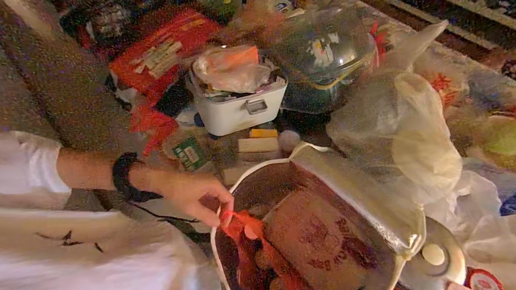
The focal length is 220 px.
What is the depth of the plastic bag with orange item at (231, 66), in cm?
47.2
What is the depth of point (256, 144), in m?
0.58
